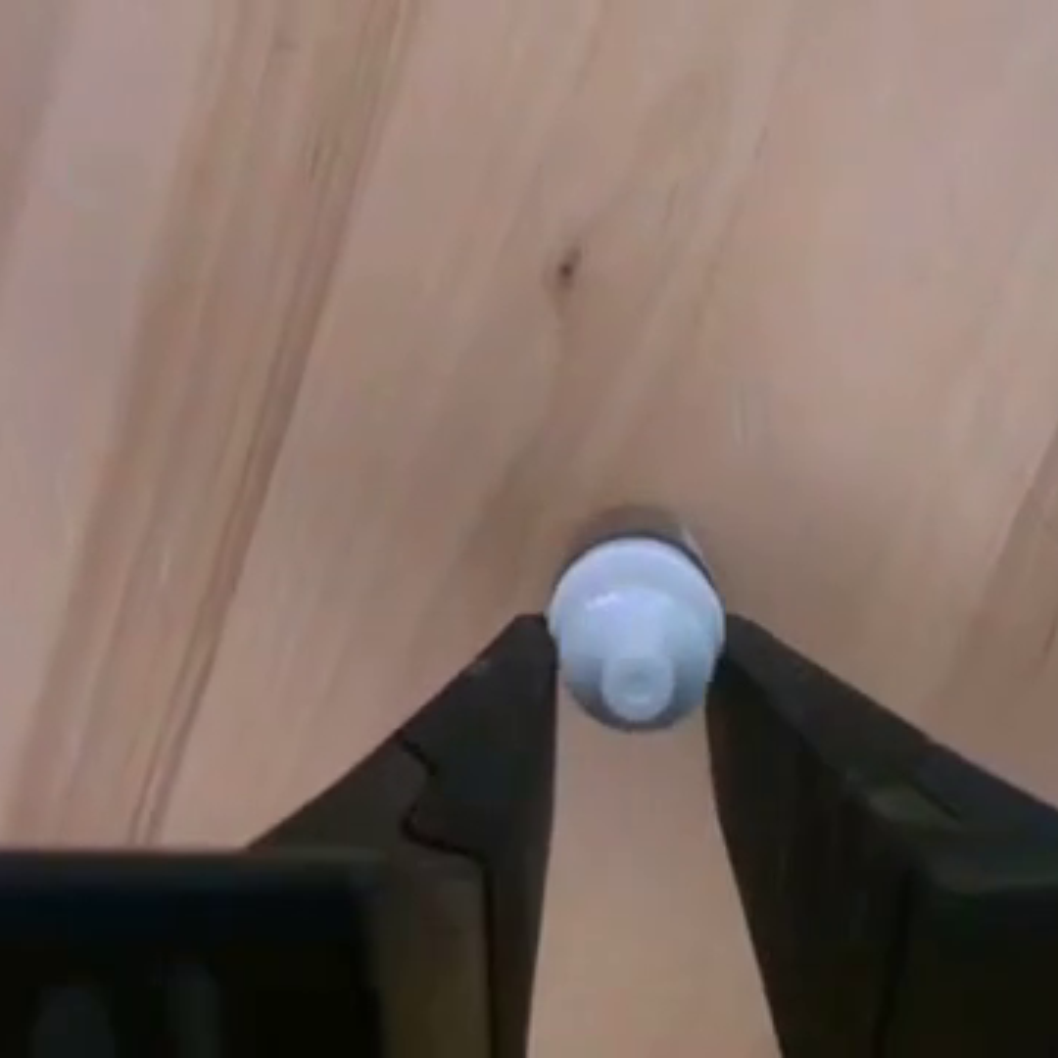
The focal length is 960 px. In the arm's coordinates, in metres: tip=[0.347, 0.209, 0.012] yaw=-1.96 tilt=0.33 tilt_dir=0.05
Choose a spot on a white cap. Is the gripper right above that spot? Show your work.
White cap: at (639, 618)
Spot straight below the gripper: (625, 693)
Error right in the picture ≈ 0.002 m
Error up in the picture ≈ 0.012 m
Picture right, in the arm's axes = (cos(yaw), sin(yaw)) = (cos(-1.96), sin(-1.96)) = (-0.379, -0.925)
Picture up, in the arm's axes = (-sin(yaw), cos(yaw)) = (0.925, -0.379)
Move = error right × picture right + error up × picture up = 0.002 × (-0.379, -0.925) + 0.012 × (0.925, -0.379) = (0.010, -0.006) m
New position = tip + move = (0.347, 0.209) + (0.010, -0.006) = (0.357, 0.203) m
Distance to move = √(0.010² + (-0.006)²) = 0.012 m
Lined up (within 0.02 m)? 0.012 < 0.02, so yes
